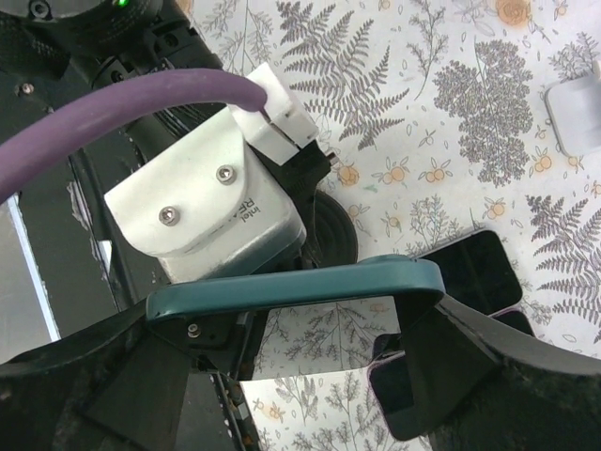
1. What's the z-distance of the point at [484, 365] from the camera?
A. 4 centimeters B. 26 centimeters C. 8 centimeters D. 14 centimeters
C.
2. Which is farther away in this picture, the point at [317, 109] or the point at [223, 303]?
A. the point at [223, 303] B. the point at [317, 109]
B.
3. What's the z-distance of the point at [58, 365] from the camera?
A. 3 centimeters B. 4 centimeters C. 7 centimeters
C.
